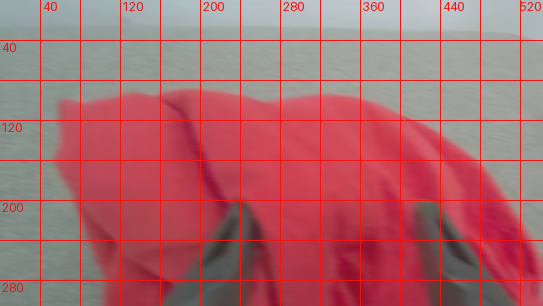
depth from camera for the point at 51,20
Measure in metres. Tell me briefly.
Approximately 0.460 m.
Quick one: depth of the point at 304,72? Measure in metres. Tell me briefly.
That's 0.324 m.
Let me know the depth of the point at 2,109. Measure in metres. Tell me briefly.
It's about 0.232 m away.
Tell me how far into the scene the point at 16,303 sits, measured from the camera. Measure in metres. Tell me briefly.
It's roughly 0.159 m from the lens.
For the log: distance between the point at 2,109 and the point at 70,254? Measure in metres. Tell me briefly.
Approximately 0.103 m.
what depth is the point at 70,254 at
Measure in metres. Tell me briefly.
Around 0.178 m.
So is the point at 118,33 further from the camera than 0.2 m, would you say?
yes
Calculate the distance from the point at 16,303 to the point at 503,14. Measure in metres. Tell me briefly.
Around 0.800 m.
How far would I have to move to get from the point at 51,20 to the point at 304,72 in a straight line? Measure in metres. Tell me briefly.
approx 0.299 m
